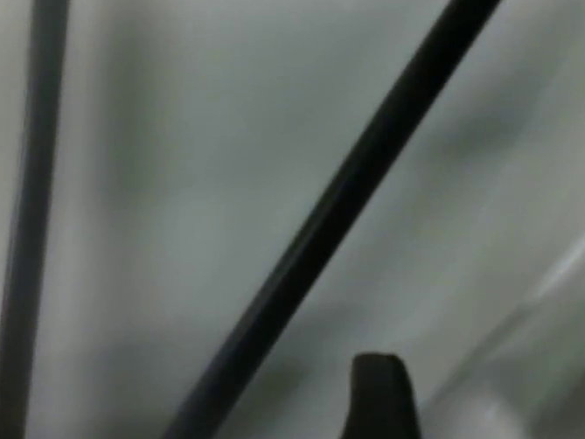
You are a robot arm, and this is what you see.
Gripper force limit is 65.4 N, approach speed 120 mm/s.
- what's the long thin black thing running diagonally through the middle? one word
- Rod
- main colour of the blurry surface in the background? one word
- Grey
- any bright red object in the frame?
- No, nothing bright red is visible.
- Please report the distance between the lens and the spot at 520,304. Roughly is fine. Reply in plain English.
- Roughly 146 mm from the viewpoint.
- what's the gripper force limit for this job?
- 65.4 N
